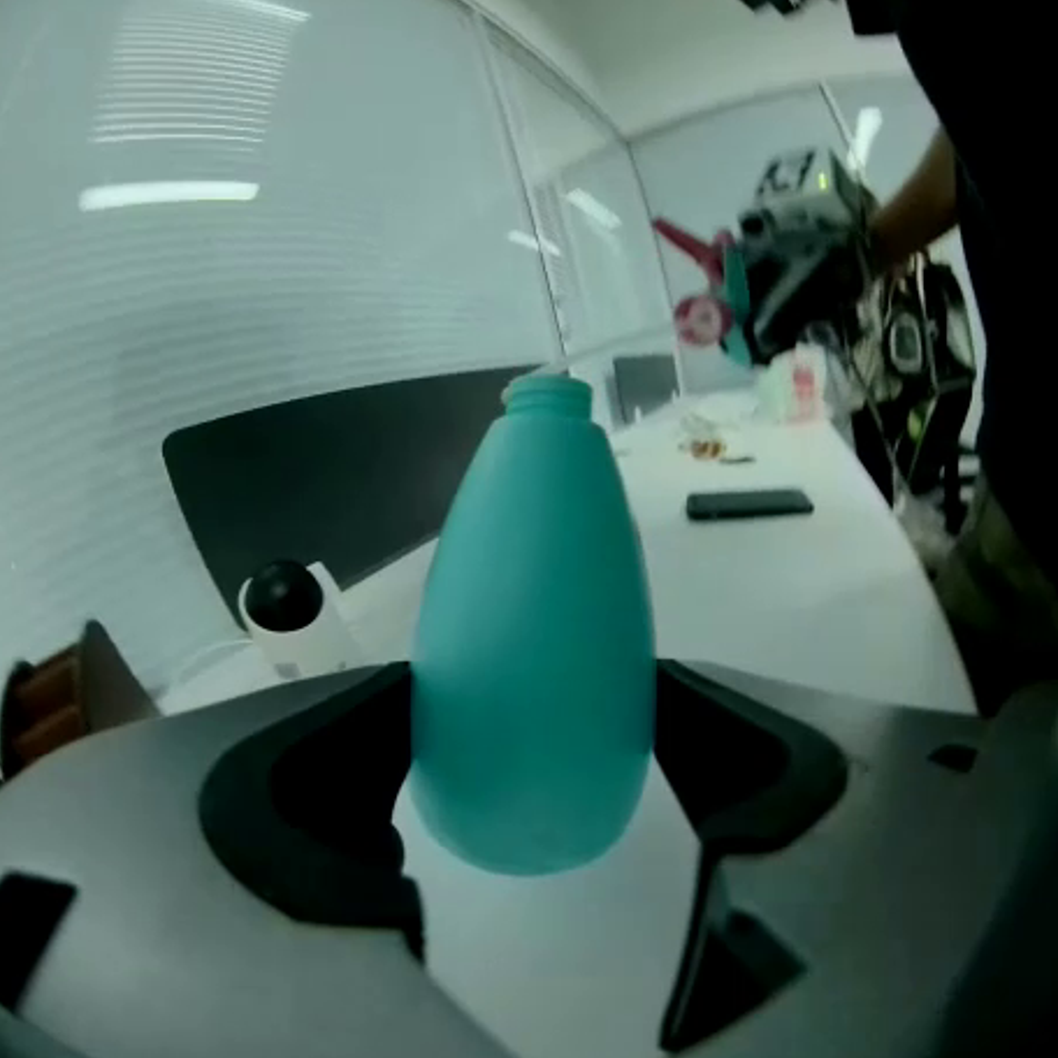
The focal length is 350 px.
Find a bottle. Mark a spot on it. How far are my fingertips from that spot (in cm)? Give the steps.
Where the fingertips would meet: pixel (555, 654), depth ≈ 11.0 cm
Bottle: pixel (534, 620), depth ≈ 7.1 cm
Ahead = object depth - fingertip depth = 7.1 - 11.0 = -3.9 cm
Right of the fingertips ≈ -0.7 cm
Down from the fingertips ≈ -2.7 cm
Total distance = √(ahead² + right² + down²) = √((-3.9)² + (-0.7)² + (-2.7)²) = 4.8 cm
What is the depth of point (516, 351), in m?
0.751
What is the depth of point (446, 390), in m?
0.553
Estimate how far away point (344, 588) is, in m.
0.424
